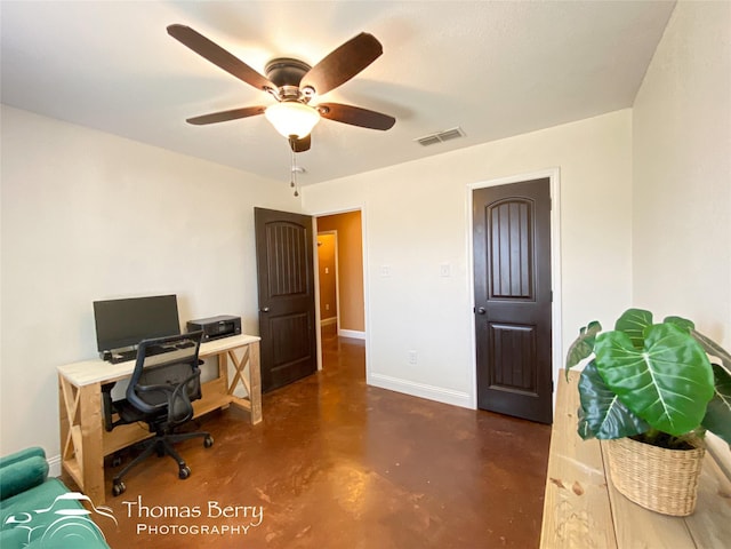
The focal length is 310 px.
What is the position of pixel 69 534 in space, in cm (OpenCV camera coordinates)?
(-100, 88, 105)

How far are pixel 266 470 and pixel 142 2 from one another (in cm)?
254

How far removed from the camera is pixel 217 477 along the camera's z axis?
2.04 m

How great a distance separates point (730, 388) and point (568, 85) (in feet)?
6.05

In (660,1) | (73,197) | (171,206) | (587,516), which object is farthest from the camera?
(171,206)

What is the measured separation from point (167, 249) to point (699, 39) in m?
3.37

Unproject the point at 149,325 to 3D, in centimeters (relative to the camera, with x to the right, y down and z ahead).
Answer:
(-169, 40, 244)

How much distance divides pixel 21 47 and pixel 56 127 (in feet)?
2.85

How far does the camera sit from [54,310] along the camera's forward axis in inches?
83.2

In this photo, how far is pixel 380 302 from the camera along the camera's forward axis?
3.44m

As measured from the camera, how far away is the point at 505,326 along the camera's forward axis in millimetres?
2717

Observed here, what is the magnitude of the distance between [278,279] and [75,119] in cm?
203

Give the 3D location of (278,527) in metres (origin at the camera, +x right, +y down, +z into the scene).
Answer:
(-0.46, 1.32, 1.63)

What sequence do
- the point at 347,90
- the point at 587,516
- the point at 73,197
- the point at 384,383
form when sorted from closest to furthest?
the point at 587,516
the point at 347,90
the point at 73,197
the point at 384,383

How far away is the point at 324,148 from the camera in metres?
2.72

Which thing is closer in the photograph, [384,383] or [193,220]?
[193,220]

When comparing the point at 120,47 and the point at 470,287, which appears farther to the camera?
the point at 470,287

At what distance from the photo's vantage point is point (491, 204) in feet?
8.91

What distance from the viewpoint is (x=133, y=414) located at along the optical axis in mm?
1997

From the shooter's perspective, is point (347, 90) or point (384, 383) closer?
point (347, 90)

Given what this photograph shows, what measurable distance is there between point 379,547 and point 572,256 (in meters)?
2.29

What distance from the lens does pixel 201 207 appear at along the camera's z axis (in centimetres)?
297

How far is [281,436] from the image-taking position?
2.53m
